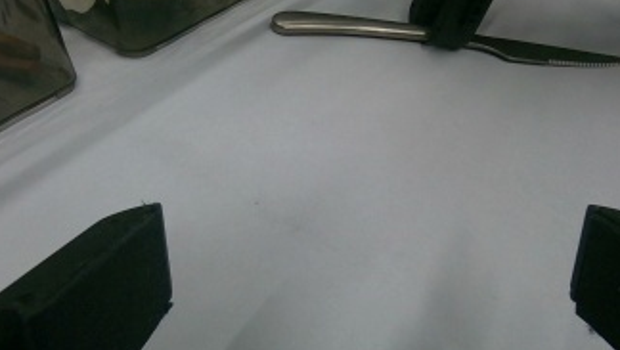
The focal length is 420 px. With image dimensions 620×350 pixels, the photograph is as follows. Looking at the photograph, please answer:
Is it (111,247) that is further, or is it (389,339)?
(389,339)

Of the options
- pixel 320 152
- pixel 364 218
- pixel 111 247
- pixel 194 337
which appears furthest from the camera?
pixel 320 152

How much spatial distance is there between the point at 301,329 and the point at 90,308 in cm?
7.2

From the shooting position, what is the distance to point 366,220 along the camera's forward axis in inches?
6.05

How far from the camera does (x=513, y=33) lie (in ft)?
0.871

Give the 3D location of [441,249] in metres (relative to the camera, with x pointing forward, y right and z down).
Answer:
(0.148, 0.048, 0.027)

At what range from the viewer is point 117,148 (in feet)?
0.546

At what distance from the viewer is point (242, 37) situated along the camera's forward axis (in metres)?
0.228

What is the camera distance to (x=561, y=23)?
282 millimetres

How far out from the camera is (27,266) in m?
0.130

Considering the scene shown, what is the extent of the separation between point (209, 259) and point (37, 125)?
0.094 meters

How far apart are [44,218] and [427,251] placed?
131 mm

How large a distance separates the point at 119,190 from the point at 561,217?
0.173m

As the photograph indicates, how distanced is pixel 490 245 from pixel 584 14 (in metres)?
0.246

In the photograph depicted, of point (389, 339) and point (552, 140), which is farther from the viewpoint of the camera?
point (552, 140)

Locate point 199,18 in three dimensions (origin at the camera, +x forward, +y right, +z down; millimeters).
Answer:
(228, -58, -83)

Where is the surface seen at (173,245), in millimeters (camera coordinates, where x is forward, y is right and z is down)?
(140, -45, 24)

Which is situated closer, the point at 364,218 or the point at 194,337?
the point at 194,337

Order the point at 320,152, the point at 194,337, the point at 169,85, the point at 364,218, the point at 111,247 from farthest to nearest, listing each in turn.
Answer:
1. the point at 169,85
2. the point at 320,152
3. the point at 364,218
4. the point at 194,337
5. the point at 111,247

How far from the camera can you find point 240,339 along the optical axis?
0.121m

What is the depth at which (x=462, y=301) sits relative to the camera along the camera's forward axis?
135 millimetres

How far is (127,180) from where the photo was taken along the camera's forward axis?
0.156 m

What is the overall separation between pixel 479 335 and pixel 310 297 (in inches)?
2.17
